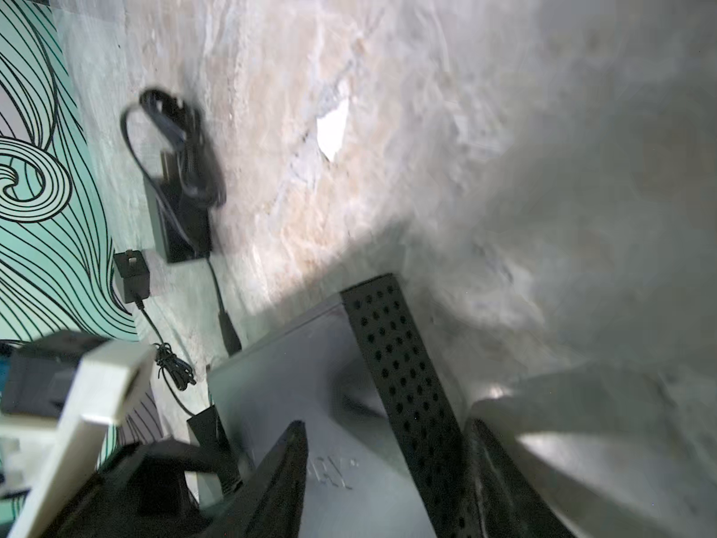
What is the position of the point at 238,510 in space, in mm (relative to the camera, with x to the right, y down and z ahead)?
(-24, 45, 63)

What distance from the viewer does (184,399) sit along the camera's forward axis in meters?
0.391

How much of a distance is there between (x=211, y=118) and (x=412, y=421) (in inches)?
7.06

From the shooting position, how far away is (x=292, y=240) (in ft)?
0.469

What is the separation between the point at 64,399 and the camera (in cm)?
15.1

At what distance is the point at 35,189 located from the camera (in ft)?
1.653

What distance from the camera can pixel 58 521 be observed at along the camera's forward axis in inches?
6.26

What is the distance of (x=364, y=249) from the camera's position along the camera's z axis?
4.35 inches

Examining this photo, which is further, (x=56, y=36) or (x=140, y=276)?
(x=56, y=36)

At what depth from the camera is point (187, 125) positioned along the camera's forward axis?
0.613ft

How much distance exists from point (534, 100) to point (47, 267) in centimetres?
69.1

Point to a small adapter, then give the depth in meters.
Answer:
(131, 275), 0.364 meters

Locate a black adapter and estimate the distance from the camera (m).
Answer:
(183, 219), 0.205 m

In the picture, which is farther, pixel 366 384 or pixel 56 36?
pixel 56 36

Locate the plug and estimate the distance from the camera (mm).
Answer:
(228, 333), 222 mm

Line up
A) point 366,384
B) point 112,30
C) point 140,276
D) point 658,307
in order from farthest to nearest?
point 140,276 → point 112,30 → point 366,384 → point 658,307

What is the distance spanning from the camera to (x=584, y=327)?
65 mm

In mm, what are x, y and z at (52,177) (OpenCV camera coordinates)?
(-476, -134, 515)

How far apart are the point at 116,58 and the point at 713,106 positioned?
0.396 meters
